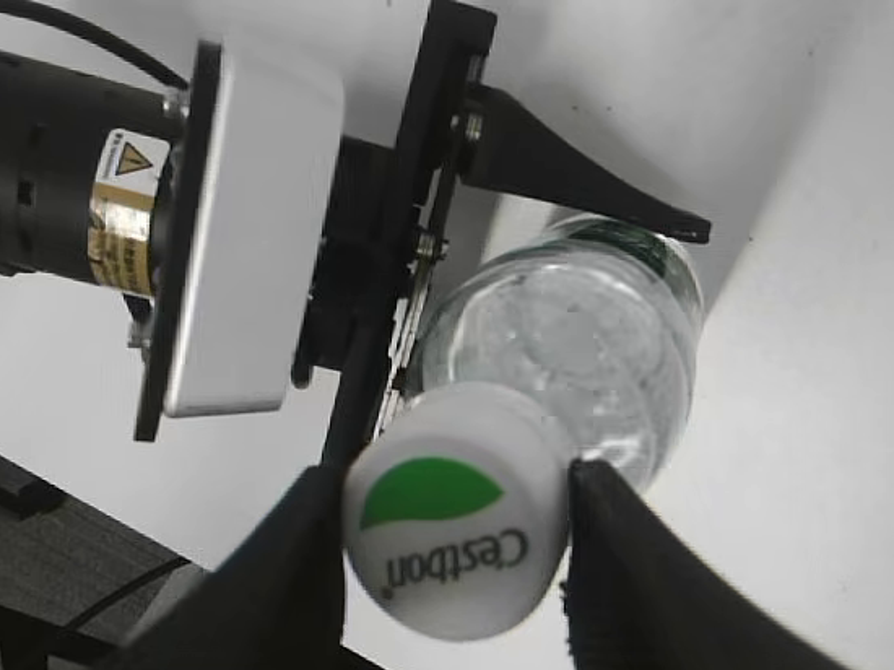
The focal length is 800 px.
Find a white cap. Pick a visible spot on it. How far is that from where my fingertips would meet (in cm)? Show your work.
Where the fingertips would meet: at (459, 527), depth ≈ 12.1 cm
White cap: at (455, 527), depth ≈ 10.6 cm
Forward = object depth − fingertip depth = 10.6 − 12.1 = -1.5 cm
Right of the fingertips ≈ 0.0 cm
Down from the fingertips ≈ -0.3 cm
Straight-line distance = √(forward² + right² + down²) = √((-1.5)² + 0.0² + (-0.3)²) = 1.5 cm
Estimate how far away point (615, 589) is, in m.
0.090
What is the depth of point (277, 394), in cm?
15.7
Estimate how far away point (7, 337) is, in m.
0.360
